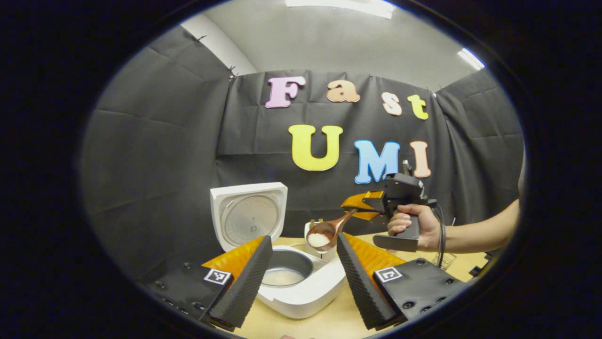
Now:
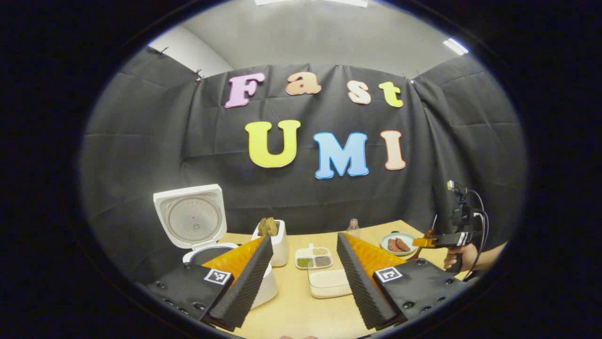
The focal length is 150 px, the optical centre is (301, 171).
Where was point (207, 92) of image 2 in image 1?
[244, 91]
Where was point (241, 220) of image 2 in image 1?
hidden
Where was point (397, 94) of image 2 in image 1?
[423, 107]
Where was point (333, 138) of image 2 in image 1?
[371, 145]
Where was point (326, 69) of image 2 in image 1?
[362, 80]
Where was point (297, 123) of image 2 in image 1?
[340, 129]
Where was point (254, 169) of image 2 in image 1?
[294, 171]
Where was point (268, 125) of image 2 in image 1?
[312, 129]
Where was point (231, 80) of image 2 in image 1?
[271, 80]
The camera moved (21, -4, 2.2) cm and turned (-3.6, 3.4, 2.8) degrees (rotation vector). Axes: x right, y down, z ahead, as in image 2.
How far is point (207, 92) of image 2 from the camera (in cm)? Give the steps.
Match in image 1: (244, 91)
Lens distortion: too large to triangulate
Depth by eye ≈ 86.9 cm
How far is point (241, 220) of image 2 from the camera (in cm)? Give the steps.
Match in image 1: hidden, so can't triangulate
Depth by eye ≈ 92.1 cm
